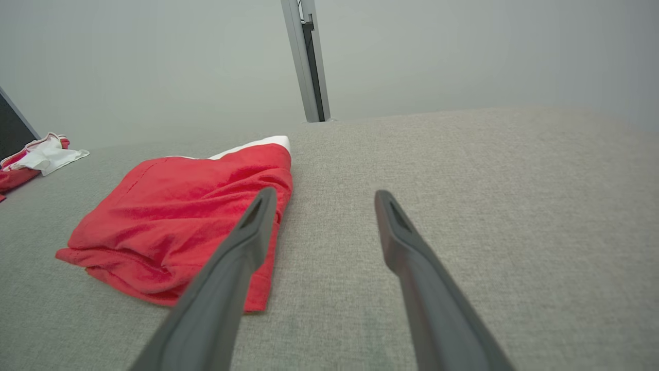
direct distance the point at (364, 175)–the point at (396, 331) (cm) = 14.9
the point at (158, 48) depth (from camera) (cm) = 64.7
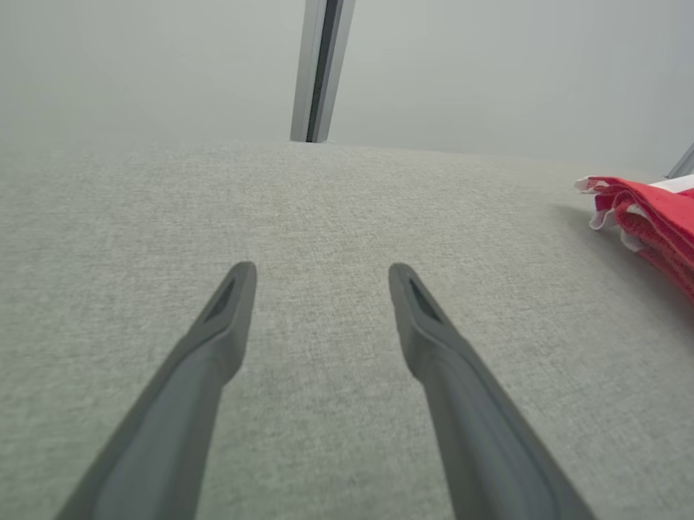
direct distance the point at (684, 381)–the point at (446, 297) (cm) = 11.4
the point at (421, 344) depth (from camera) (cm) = 8.2
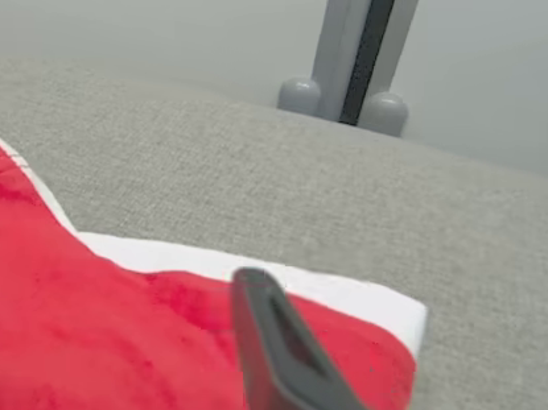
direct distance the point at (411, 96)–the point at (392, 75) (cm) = 2.6
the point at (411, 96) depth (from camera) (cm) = 63.8
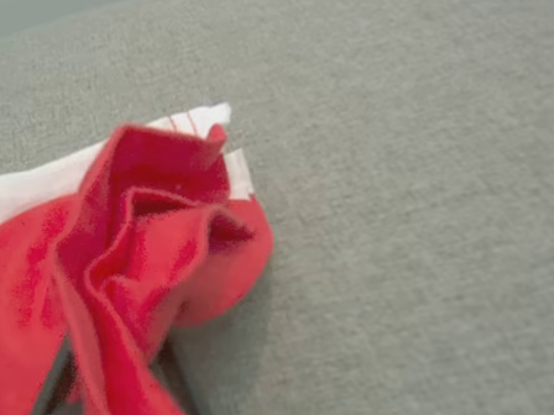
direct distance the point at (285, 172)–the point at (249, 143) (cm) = 1.9
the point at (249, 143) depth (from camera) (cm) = 20.7
